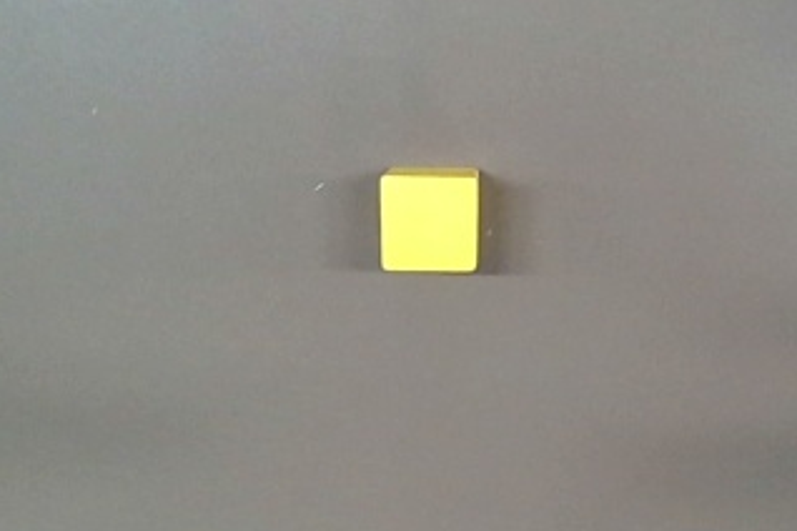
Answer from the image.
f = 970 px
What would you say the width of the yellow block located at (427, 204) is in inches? 2.0 inches.
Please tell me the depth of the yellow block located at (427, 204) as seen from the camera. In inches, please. 19.6 inches.
